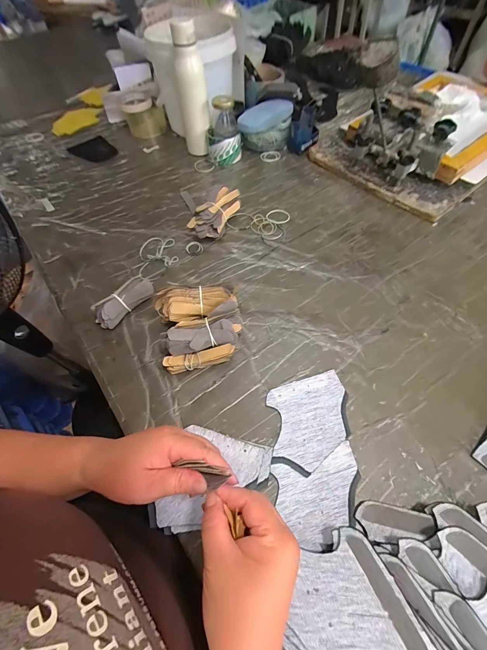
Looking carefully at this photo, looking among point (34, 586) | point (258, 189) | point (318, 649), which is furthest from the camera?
point (258, 189)

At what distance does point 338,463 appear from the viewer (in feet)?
1.143

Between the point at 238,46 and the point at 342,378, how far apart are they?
0.817 meters

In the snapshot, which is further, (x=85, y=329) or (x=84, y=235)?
(x=84, y=235)

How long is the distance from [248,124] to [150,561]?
79.0 cm

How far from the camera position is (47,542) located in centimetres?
21.3

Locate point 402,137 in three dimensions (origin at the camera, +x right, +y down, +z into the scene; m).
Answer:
(0.324, -0.380, 0.600)

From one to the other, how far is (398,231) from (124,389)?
0.563m

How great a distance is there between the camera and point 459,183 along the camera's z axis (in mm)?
601

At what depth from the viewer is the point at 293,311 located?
18.90 inches

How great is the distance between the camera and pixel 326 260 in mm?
535

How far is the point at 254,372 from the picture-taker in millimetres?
422

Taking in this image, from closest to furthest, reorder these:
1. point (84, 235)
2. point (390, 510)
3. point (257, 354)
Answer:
point (390, 510) < point (257, 354) < point (84, 235)

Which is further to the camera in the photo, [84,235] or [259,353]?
[84,235]

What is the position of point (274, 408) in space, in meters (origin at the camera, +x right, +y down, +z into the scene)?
(0.041, 0.110, 0.390)

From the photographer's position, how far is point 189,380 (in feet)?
1.369

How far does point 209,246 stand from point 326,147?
0.412 meters

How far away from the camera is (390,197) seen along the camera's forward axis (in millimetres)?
615

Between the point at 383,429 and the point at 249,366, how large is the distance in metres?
0.190

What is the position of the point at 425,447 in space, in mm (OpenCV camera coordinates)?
(219, 147, 355)

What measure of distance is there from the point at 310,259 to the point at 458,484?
0.382m

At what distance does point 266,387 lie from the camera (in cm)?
40.9

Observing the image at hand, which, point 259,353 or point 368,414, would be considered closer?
point 368,414
